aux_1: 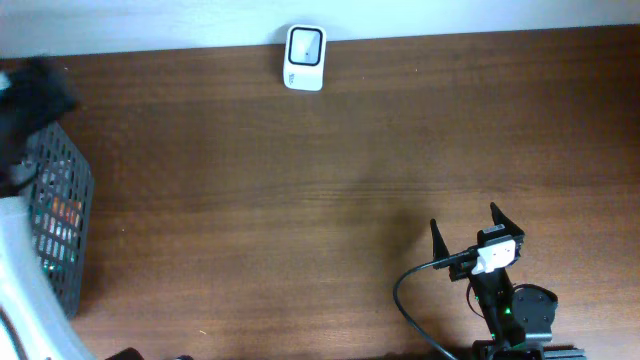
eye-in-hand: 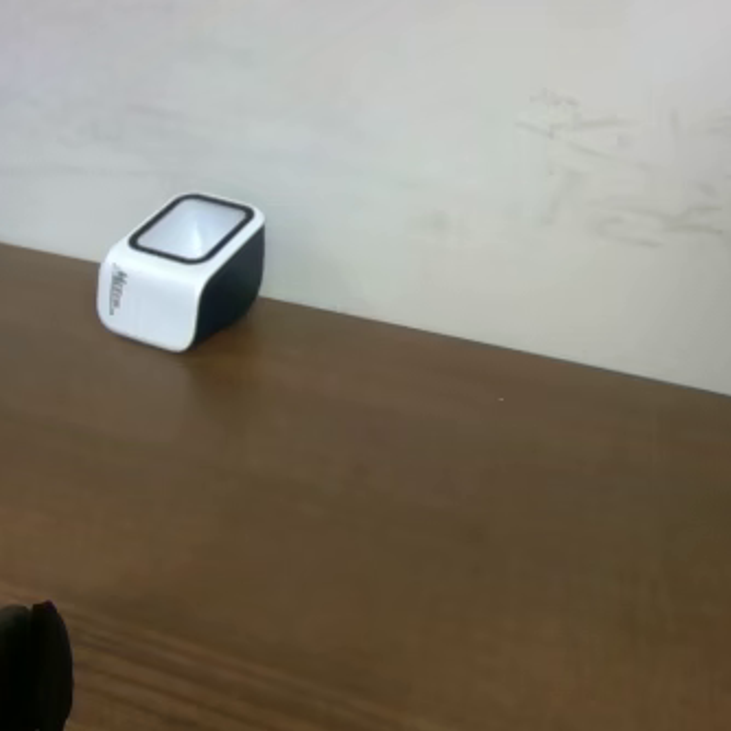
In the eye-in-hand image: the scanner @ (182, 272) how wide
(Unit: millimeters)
124mm
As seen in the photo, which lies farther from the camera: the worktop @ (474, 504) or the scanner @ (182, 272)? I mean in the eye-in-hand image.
The scanner
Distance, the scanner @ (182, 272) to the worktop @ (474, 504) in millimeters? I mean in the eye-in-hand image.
274mm
